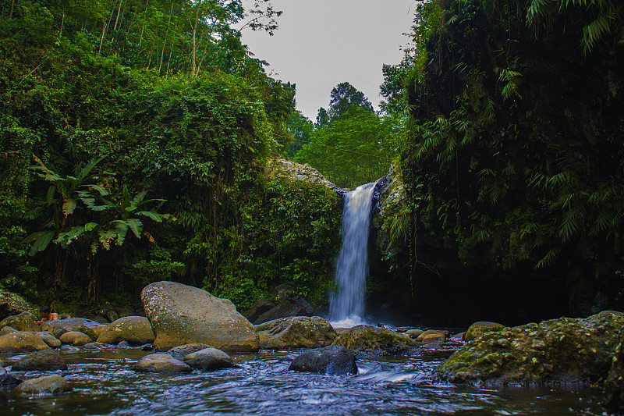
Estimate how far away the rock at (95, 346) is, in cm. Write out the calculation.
Edge pixels: (83, 346), (104, 347)
Physical size ≈ 35.3 cm
Size in the image = √((104 − 83)² + (347 − 346)²) = 21 px
Focal length ≈ 370 px
Distance from the camera = focal length × physical size / size in the image = 370 × 35.3 / 21 = 622.0 cm
